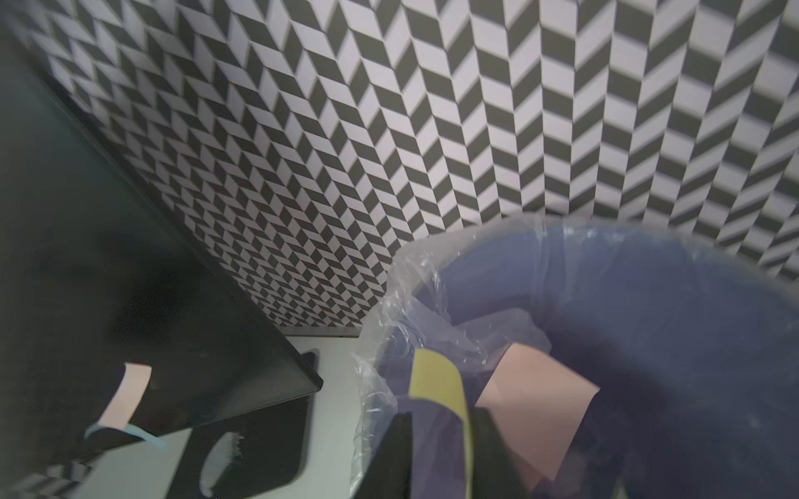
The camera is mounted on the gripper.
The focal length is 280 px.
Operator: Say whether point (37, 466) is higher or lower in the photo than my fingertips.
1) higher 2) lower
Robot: 2)
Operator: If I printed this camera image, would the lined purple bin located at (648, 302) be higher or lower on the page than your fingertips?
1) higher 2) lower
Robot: 1)
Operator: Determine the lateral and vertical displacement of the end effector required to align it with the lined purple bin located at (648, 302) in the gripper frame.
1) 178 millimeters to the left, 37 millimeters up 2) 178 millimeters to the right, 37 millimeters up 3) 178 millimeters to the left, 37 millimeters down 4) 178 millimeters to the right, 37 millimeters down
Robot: 4)
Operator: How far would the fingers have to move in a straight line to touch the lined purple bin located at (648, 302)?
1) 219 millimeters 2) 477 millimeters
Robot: 1)
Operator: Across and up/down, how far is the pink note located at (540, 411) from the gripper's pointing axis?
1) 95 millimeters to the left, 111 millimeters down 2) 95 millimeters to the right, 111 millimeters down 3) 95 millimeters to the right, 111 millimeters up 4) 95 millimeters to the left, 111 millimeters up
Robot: 2)
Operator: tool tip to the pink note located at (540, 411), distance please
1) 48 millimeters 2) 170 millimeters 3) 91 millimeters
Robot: 2)
